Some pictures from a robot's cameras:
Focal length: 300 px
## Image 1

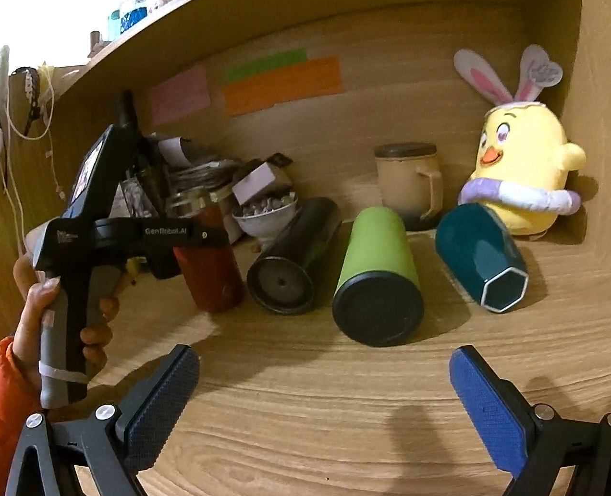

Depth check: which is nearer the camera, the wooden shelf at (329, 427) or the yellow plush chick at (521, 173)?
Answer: wooden shelf
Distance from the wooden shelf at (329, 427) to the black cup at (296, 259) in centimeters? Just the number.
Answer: 14.9
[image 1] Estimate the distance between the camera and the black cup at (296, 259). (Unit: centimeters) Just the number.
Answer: 26.6
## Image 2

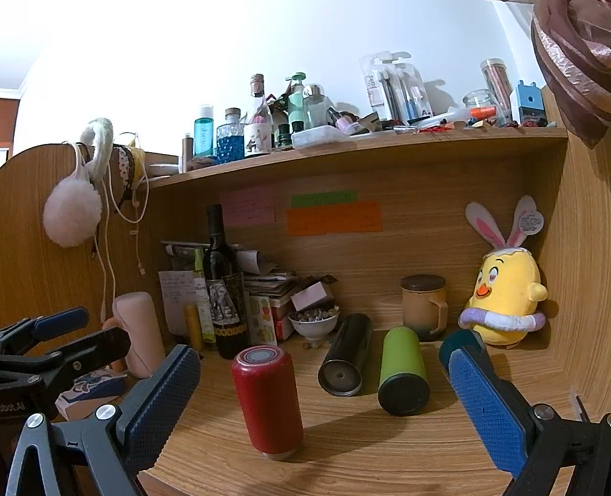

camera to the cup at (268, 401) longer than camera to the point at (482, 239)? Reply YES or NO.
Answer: NO
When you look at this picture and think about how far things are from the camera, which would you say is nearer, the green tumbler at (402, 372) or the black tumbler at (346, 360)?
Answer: green tumbler
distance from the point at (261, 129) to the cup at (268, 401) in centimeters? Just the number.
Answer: 41.3
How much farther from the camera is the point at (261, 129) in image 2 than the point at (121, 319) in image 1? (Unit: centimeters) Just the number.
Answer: 14.2
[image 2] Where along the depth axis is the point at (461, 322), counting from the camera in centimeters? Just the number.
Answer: 48.0
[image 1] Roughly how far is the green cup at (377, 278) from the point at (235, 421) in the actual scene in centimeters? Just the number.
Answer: 13.8
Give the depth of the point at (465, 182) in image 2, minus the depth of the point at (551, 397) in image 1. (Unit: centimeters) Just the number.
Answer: 41.6
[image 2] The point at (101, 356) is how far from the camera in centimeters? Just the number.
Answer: 12.6
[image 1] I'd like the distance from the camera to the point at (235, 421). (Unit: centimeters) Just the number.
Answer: 17.3
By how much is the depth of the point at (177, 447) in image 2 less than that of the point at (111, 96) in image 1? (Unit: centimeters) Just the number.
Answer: 16.7
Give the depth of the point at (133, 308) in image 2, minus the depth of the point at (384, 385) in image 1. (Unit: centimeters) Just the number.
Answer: 27.0
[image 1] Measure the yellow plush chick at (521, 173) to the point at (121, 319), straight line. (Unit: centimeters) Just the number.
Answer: 52.5
